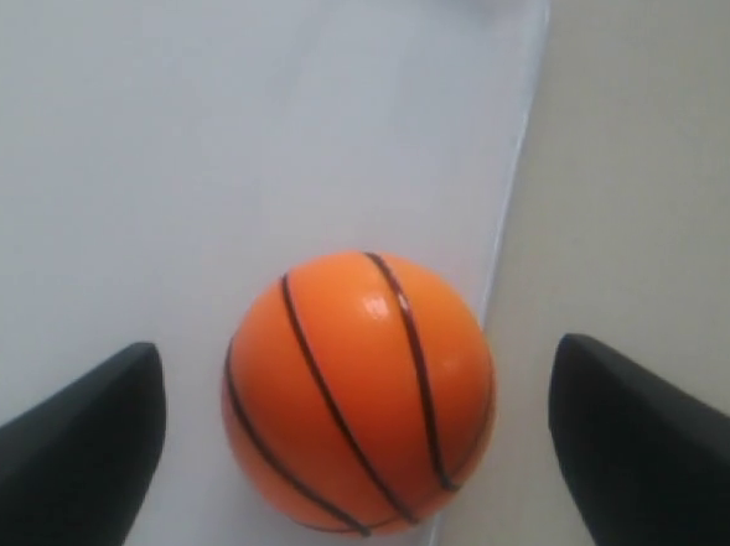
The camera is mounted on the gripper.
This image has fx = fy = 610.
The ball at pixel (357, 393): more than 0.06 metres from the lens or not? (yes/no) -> yes
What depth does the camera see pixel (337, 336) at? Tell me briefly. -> The depth is 0.11 metres.
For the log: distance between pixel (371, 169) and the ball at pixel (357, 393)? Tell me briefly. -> Close to 0.08 metres.
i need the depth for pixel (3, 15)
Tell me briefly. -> I'd estimate 0.17 metres.
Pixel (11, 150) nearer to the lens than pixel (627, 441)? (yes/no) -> no
